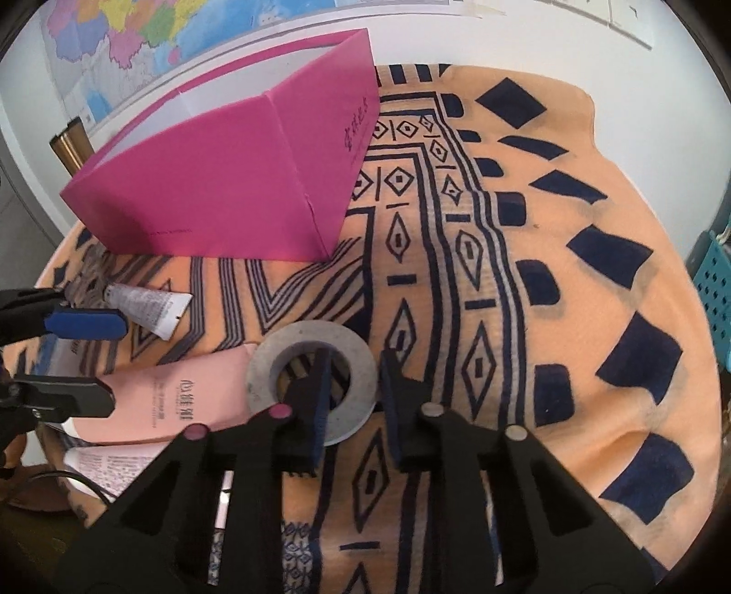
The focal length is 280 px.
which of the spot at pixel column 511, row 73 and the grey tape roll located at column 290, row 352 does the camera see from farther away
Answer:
the spot at pixel column 511, row 73
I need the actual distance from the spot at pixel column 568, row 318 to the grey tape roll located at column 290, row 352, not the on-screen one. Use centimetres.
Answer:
15 cm
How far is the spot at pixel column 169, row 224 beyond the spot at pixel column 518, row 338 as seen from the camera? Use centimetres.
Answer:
5 cm
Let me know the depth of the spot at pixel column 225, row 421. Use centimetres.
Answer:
11 cm
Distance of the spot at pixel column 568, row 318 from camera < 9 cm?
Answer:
no
